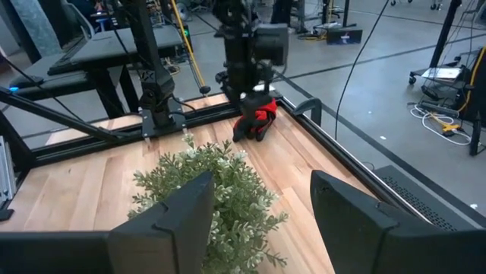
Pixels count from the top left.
Move the jaws to point at the plant @ (244, 221): how far each way?

0.007 m to the left and 0.120 m down

how far do the fingers have to go forward to get to the plant @ (244, 221)

approximately 0.119 m

